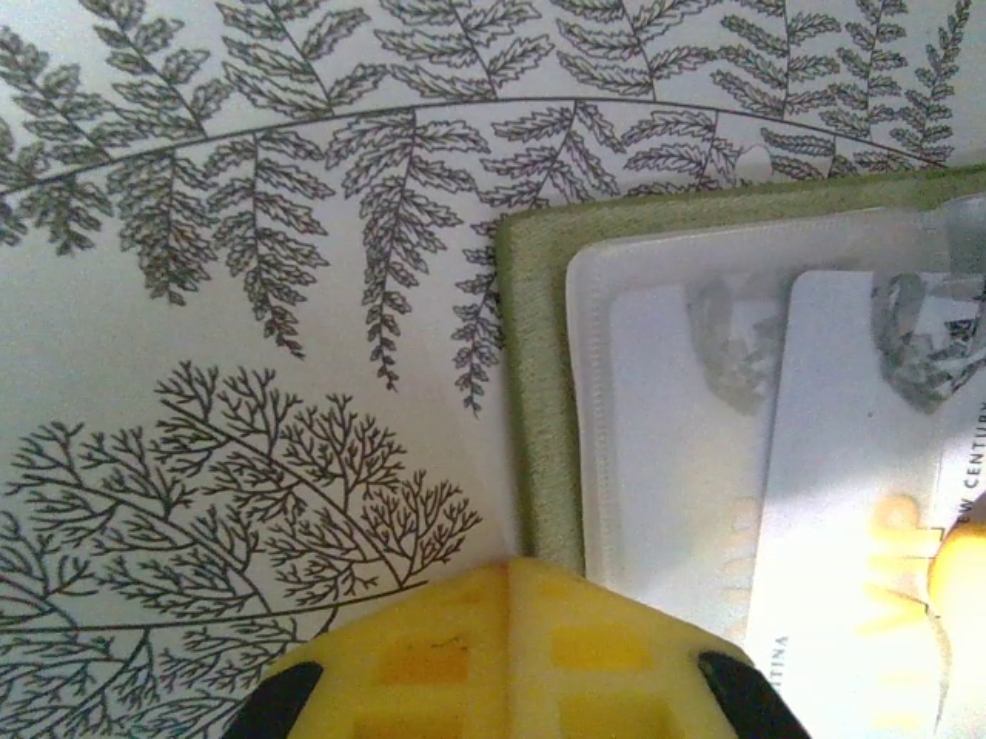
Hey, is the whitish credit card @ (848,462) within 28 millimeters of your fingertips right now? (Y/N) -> N
